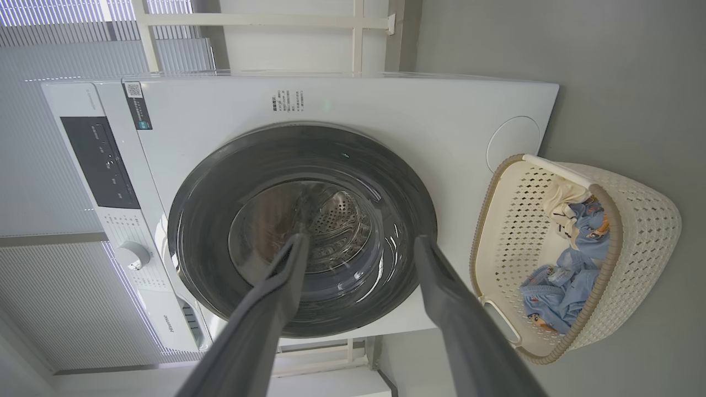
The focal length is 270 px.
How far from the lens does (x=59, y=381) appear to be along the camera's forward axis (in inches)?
68.91

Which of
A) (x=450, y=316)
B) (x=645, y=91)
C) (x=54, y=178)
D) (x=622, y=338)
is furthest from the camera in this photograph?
(x=54, y=178)

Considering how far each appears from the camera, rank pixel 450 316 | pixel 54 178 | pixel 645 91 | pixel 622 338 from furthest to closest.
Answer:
pixel 54 178
pixel 622 338
pixel 645 91
pixel 450 316

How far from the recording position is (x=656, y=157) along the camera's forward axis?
319 mm

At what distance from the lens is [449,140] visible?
0.447m

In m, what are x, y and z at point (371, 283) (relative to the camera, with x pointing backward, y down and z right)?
(-0.553, 0.172, 0.041)

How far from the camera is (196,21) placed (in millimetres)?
886

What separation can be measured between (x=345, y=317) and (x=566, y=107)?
555 millimetres

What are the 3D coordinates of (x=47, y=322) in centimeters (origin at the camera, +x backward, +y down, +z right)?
(-149.9, 72.9, -177.5)

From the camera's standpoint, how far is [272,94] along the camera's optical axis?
38.2 cm

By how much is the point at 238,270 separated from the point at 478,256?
0.449 meters

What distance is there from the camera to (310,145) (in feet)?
1.247

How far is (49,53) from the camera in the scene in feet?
2.971

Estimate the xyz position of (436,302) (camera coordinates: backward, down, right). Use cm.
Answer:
(-8.8, 3.4, 2.7)

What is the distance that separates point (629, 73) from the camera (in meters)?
0.342

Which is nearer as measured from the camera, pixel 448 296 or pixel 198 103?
pixel 448 296

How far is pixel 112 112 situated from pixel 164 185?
119 millimetres

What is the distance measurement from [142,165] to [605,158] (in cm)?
67.7

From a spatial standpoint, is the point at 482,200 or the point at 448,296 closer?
the point at 448,296

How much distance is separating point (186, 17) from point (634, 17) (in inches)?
43.96

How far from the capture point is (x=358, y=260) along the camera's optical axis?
1.874ft

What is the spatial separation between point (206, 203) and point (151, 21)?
839 mm

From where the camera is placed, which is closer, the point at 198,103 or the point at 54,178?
the point at 198,103
